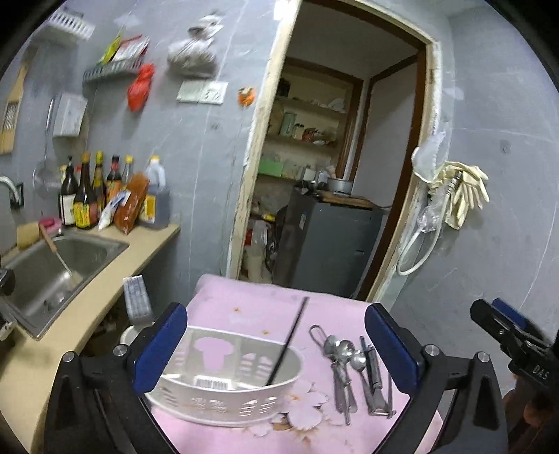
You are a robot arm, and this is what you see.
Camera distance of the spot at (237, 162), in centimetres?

Somewhere near 69.0 cm.

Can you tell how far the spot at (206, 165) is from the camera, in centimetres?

It's roughly 68.0 cm from the lens.

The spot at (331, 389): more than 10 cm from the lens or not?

yes

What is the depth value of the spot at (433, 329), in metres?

0.663 m from the camera.

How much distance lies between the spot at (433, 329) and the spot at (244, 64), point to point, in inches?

It comes to 48.9 in.

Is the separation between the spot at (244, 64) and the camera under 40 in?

yes

